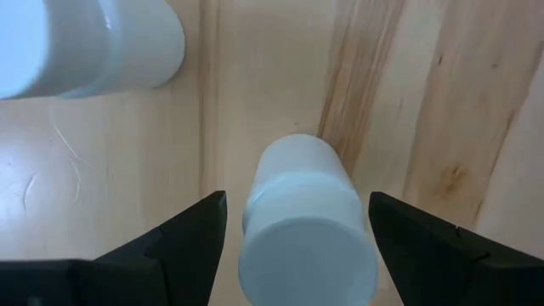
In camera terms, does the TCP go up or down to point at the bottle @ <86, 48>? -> Up.
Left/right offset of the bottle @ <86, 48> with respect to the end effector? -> 0.058 m to the left.
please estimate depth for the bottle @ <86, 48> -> 0.070 m.
